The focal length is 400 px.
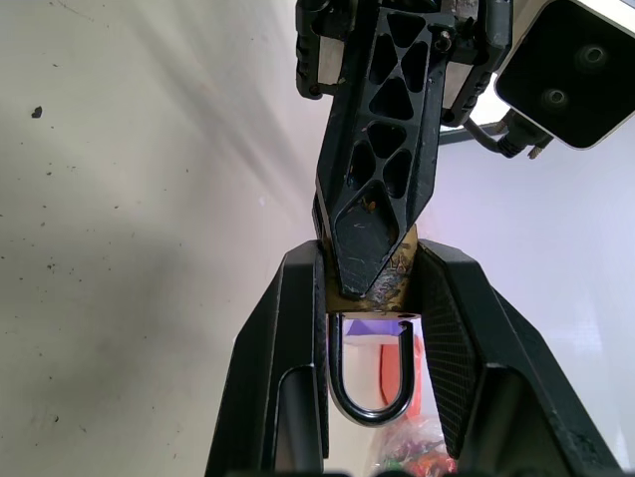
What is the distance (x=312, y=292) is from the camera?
72 mm

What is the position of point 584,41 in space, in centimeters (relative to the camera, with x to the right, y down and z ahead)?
(9.0, -6.7, 13.3)

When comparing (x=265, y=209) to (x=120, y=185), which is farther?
(x=265, y=209)

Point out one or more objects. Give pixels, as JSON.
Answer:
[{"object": "silvery shackle", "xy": [371, 372]}]

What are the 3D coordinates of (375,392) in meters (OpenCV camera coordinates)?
(0.070, 0.186, 0.474)

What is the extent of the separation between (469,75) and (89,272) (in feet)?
0.474

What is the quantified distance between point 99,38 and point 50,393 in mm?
133

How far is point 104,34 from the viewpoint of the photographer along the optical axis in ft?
0.517

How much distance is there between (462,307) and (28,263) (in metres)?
0.126

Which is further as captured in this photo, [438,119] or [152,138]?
[152,138]

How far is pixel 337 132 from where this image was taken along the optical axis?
0.306 ft

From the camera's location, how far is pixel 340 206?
0.086 meters

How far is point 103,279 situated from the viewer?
145 mm

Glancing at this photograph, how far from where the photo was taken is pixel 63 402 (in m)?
0.125

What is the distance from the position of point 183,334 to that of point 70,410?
2.30 inches

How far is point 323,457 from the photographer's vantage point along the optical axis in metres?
0.070

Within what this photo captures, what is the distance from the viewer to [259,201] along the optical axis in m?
0.271

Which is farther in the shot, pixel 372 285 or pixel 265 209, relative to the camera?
pixel 265 209
